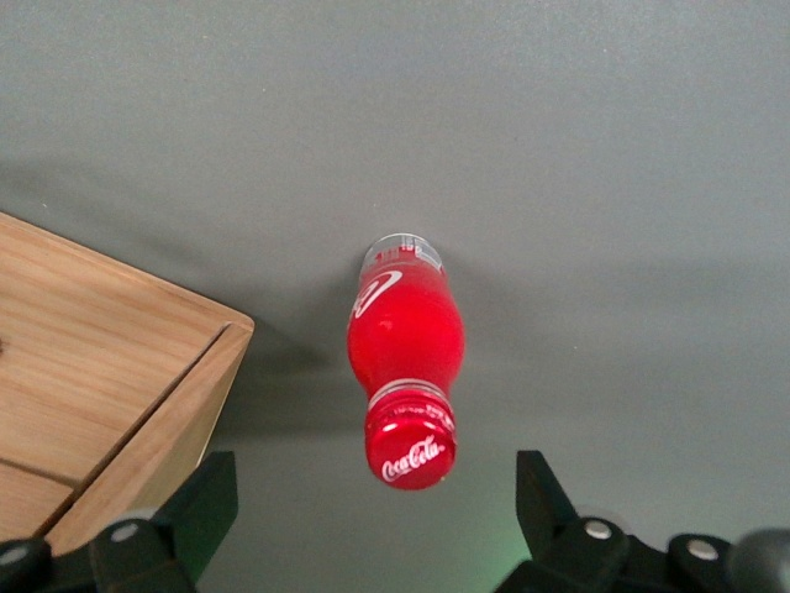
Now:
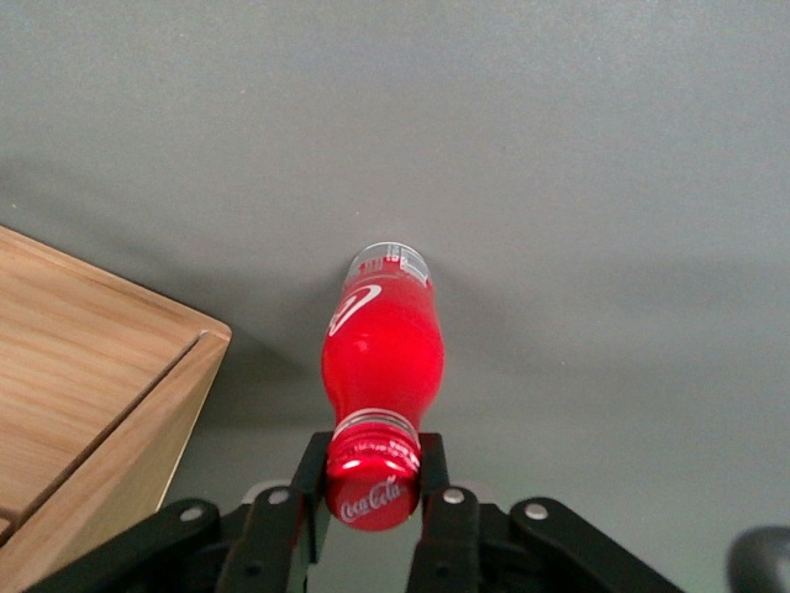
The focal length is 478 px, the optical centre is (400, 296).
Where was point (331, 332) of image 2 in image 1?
[357, 315]
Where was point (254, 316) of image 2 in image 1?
[276, 308]
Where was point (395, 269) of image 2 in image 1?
[411, 257]
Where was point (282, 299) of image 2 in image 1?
[302, 290]
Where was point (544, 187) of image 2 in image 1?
[555, 175]
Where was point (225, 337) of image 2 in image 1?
[248, 328]
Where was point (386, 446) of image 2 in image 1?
[424, 409]
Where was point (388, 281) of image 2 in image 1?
[406, 267]
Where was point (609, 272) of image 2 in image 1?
[618, 257]
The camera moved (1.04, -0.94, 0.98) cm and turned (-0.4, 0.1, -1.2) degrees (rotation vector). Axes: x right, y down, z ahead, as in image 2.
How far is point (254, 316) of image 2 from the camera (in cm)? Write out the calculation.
Match in image 1: (276, 308)
Lens distortion: small
Corrected for the turn = (276, 308) rotated by (0.4, -0.1, 1.2) degrees = (275, 302)
Shift in x = 275 − 254 = 21 px
Pixels from centre = 275 − 400 = -125 px
Depth = (focal length × move right − pixels from centre × move ahead) / shift = (478 × 1.04 − (-125) × 0.98) / 21 = (497.12 − (-122.5)) / 21 = 619.62 / 21 = 29.5 cm
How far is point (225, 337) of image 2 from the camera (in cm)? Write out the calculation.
Match in image 1: (248, 328)
Lens distortion: small
Corrected for the turn = (248, 328) rotated by (0.4, -0.1, 1.2) degrees = (247, 321)
Shift in x = 247 − 225 = 22 px
Pixels from centre = 247 − 400 = -153 px
Depth = (focal length × move right − pixels from centre × move ahead) / shift = (478 × 1.04 − (-153) × 0.98) / 22 = (497.12 − (-149.94)) / 22 = 647.06 / 22 = 29.4 cm
